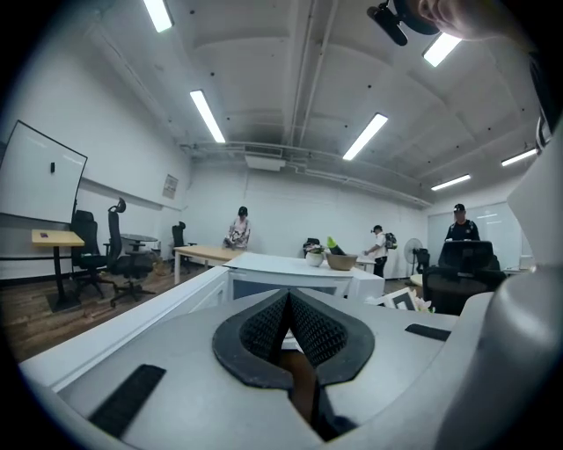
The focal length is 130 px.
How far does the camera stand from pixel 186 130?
2.335 m

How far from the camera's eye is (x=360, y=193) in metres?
3.726

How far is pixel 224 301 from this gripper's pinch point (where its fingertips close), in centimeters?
26.5

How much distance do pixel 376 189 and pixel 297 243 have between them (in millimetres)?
2835

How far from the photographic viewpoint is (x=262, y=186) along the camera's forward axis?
11.683 feet

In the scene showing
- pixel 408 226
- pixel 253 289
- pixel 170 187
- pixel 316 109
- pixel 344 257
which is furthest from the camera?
pixel 408 226

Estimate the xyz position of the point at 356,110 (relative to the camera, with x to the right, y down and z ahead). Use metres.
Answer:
(1.448, -2.289, 1.972)

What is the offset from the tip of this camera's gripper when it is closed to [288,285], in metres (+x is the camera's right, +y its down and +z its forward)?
(0.002, 0.102, 0.211)

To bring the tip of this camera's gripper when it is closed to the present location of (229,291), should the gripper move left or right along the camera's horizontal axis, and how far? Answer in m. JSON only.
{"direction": "left", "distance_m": 0.150}

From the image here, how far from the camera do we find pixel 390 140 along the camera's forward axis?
248.4 centimetres

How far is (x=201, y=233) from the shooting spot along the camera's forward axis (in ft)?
10.896

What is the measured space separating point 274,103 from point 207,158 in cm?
268.5

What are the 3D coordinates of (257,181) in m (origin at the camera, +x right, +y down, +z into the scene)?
(-0.748, -1.199, 3.566)

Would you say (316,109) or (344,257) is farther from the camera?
(316,109)

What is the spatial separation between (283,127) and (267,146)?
1.952 ft

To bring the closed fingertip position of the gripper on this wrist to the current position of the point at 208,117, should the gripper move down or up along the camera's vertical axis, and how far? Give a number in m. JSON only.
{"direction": "up", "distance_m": 1.834}

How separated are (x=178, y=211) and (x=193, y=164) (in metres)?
1.506

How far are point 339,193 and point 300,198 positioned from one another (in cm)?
120.6

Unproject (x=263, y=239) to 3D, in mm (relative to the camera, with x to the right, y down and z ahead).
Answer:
(-539, 394, 3419)

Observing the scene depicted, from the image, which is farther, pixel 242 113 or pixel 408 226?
pixel 408 226

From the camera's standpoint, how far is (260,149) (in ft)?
9.449

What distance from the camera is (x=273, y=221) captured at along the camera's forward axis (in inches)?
137.23

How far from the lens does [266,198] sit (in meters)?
3.535

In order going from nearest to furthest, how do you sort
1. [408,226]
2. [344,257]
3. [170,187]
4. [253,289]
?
[253,289]
[344,257]
[170,187]
[408,226]

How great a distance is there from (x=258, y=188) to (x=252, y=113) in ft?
6.055

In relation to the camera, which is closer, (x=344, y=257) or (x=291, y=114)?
(x=344, y=257)

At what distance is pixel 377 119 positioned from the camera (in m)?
1.382
